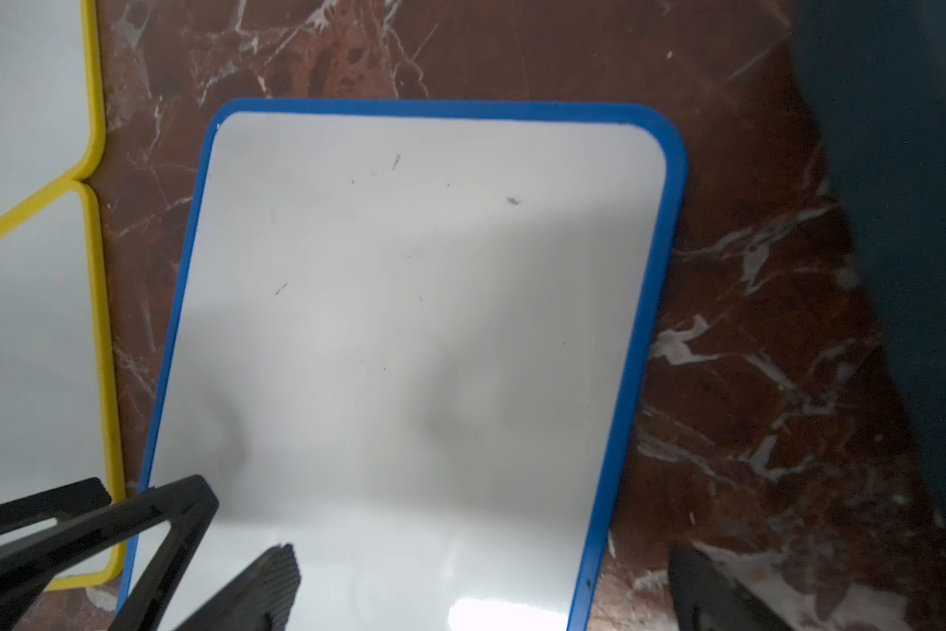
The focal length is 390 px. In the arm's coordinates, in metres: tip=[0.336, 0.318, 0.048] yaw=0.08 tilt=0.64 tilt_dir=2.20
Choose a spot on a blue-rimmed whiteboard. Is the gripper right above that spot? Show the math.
Blue-rimmed whiteboard: pixel (425, 258)
Spot straight below the gripper: (521, 514)
Error right in the picture ≈ -0.036 m
Error up in the picture ≈ 0.084 m
Picture right, in the arm's axes = (cos(yaw), sin(yaw)) = (cos(0.08), sin(0.08)) = (0.997, 0.080)
Picture up, in the arm's axes = (-sin(yaw), cos(yaw)) = (-0.080, 0.997)
Move = error right * picture right + error up * picture up = -0.036 * (0.997, 0.080) + 0.084 * (-0.080, 0.997) = (-0.043, 0.081) m
New position = tip + move = (0.336, 0.318) + (-0.043, 0.081) = (0.293, 0.399) m
Distance to move = sqrt((-0.043)^2 + 0.081^2) = 0.092 m
Lined up (within 0.02 m)? 0.092 >= 0.02, so no
